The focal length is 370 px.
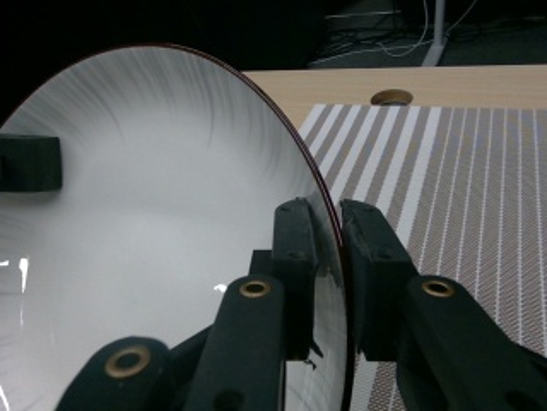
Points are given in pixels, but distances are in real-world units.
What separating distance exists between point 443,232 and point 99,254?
0.24 m

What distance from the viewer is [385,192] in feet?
1.07

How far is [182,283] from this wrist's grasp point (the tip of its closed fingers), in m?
0.07

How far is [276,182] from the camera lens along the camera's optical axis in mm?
117

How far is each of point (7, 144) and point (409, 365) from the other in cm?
16.7

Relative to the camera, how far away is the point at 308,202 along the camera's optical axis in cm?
10.0

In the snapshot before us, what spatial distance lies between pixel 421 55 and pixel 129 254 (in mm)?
1969

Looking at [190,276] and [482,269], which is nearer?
[190,276]

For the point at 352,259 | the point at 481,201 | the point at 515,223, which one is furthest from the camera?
the point at 481,201

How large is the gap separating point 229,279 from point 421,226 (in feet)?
0.67

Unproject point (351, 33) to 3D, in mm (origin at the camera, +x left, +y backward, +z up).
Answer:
(-468, -2195, 1029)

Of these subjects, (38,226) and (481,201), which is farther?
(481,201)

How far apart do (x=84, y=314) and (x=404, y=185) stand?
26.5 cm

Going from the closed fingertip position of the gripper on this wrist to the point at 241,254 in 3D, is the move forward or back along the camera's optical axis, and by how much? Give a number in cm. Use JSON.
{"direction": "forward", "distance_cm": 2.2}

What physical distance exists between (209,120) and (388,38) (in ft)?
7.21

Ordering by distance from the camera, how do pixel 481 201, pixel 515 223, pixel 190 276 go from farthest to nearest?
1. pixel 481 201
2. pixel 515 223
3. pixel 190 276

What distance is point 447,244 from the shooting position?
0.895 ft

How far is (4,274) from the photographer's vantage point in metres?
0.17

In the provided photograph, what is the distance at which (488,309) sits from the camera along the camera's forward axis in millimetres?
230

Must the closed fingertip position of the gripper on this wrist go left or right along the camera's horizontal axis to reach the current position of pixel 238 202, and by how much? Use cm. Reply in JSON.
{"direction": "left", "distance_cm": 2.7}

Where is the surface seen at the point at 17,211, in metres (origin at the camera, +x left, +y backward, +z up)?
(0.115, -0.173, -0.003)

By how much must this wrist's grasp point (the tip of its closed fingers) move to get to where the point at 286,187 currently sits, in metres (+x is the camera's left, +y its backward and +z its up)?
(0.010, -0.002, 0.012)

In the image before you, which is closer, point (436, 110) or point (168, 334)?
point (168, 334)

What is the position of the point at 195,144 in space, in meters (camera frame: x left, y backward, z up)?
(0.030, -0.145, 0.023)

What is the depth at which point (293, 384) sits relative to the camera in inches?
3.77

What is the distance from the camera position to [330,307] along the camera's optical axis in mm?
89

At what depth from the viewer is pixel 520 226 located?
26.9 centimetres
